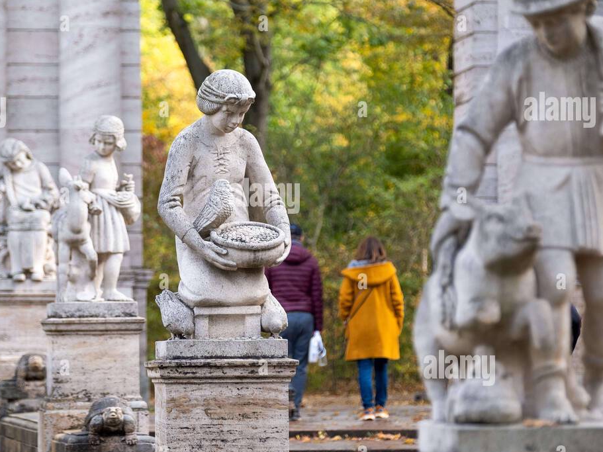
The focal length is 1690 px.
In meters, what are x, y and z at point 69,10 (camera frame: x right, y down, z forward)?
(-2.90, -2.71, 21.16)

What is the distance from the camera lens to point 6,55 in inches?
851

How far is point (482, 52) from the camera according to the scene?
1999 centimetres

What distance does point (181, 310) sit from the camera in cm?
948

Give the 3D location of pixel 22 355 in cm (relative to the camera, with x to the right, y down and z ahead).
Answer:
(-265, 123, 1604)

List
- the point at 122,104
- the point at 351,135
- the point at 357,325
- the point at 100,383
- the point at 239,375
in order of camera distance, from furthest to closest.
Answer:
the point at 351,135, the point at 122,104, the point at 357,325, the point at 100,383, the point at 239,375

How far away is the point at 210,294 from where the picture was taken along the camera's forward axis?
9.44 meters

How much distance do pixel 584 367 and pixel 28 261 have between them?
36.7 ft

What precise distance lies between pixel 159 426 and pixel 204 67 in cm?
2053

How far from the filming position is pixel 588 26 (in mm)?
6605

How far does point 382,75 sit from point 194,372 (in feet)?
75.8

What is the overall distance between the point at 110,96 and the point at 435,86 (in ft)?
37.4

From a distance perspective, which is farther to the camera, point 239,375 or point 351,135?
point 351,135

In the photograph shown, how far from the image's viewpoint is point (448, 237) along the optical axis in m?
6.48

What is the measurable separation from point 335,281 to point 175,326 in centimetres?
1574

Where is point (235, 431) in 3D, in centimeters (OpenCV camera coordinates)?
(-37, 115, 948)

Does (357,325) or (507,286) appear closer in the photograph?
(507,286)

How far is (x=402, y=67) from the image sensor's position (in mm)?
32271

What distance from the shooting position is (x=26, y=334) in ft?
56.9

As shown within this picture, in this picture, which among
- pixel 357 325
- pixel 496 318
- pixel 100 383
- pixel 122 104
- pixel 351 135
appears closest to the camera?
pixel 496 318

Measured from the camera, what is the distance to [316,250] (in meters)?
27.1

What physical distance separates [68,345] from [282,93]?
25554 mm

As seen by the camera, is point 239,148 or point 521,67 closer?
point 521,67
